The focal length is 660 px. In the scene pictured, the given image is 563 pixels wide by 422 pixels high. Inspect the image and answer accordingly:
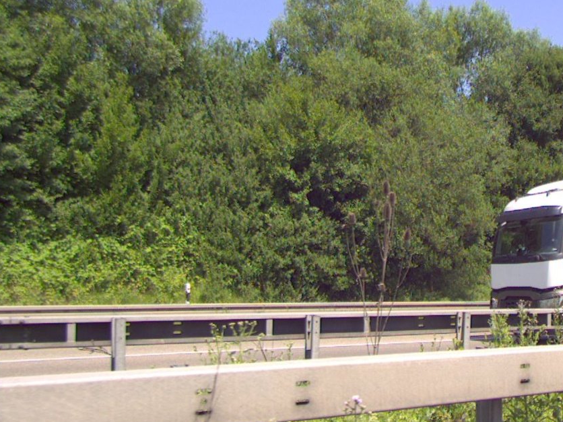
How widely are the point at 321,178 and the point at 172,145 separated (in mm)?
5760

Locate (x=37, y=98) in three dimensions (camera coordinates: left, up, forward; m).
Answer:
(8.16, 3.60, 24.32)

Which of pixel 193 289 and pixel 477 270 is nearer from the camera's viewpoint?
pixel 193 289

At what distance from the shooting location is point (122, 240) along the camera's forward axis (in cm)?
2408

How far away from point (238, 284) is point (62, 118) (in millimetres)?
8420

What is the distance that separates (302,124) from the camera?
27107 mm

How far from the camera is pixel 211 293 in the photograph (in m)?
22.8

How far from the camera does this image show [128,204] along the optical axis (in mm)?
24463

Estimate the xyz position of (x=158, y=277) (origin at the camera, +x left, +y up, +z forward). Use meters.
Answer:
(4.14, -2.23, 23.40)

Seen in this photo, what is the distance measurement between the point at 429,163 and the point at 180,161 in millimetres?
10161

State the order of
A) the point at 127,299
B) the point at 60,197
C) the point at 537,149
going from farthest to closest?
the point at 537,149, the point at 60,197, the point at 127,299

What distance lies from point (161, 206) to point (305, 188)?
552 cm

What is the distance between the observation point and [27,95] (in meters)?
25.5

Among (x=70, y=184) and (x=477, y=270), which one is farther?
(x=477, y=270)

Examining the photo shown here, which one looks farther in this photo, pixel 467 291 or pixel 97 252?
pixel 467 291

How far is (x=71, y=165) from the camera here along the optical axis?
2442 centimetres

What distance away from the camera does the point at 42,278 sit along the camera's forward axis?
22240 mm

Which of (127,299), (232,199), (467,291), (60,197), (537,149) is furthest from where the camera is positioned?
(537,149)

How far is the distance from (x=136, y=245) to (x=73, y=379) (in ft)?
49.7

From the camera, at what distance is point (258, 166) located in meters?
26.3

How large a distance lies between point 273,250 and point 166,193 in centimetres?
465

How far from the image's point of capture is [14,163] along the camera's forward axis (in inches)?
952

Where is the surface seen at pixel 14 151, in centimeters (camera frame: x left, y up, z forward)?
(891, 188, 2422)
